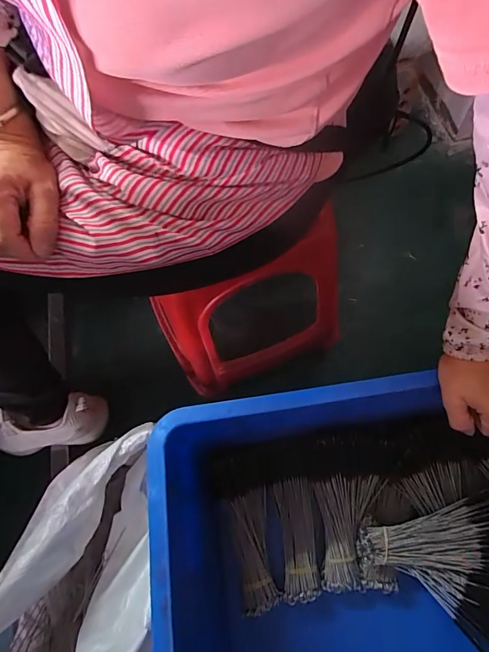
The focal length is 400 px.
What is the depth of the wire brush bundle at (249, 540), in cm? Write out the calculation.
Endpoints: (239, 445), (251, 616)
Real size ≈ 22.5 cm
Apparent size = √((251 - 239)² + (616 - 445)²) = 171 px
Depth = focal length × real size / apparent size = 400 × 22.5 / 171 = 52.6 cm
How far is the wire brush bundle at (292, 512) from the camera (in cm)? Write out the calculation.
Endpoints: (294, 440), (313, 600)
Real size ≈ 21.3 cm
Apparent size = √((313 - 294)² + (600 - 440)²) = 161 px
Depth = focal length × real size / apparent size = 400 × 21.3 / 161 = 52.9 cm
